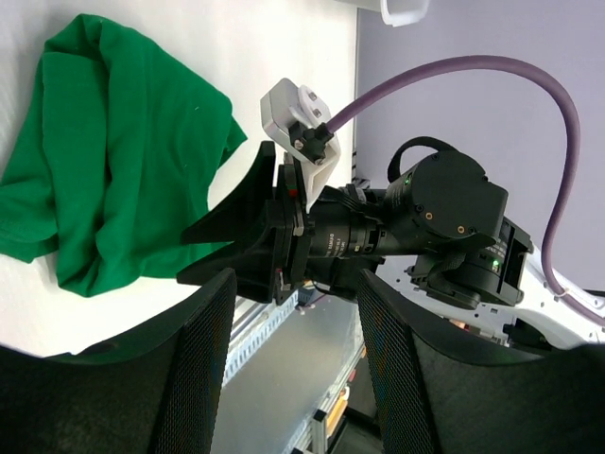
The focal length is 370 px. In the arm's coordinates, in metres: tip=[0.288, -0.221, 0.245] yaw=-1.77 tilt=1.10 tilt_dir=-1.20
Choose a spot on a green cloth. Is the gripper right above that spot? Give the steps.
Green cloth: at (127, 136)
Spot straight below the gripper: (32, 198)
Gap right in the picture: about 0.071 m
Gap up in the picture: about 0.033 m
Picture right, in the arm's axes = (cos(yaw), sin(yaw)) = (cos(-1.77), sin(-1.77)) = (-0.198, -0.980)
Picture up, in the arm's axes = (-sin(yaw), cos(yaw)) = (0.980, -0.198)
Move = gap right * picture right + gap up * picture up = 0.071 * (-0.198, -0.980) + 0.033 * (0.980, -0.198) = (0.018, -0.076) m
New position = tip + move = (0.288, -0.221) + (0.018, -0.076) = (0.306, -0.297) m
Distance to move = sqrt(0.018^2 + (-0.076)^2) = 0.078 m
Lined up (within 0.02 m)? 0.078 >= 0.02, so no
